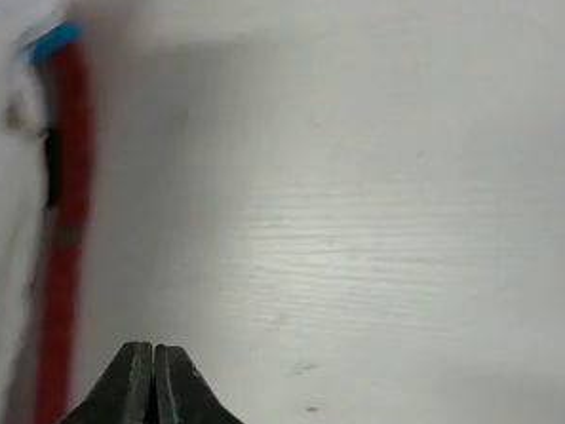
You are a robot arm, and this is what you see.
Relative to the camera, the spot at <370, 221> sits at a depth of 0.309m.
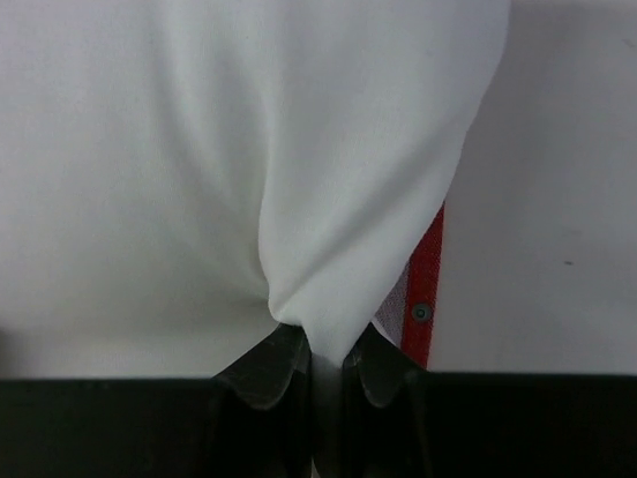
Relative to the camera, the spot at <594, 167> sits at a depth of 0.240m.
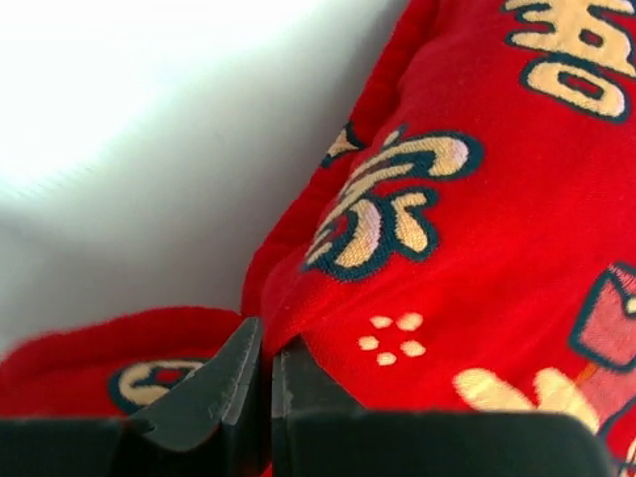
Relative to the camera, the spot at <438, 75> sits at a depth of 0.230m.
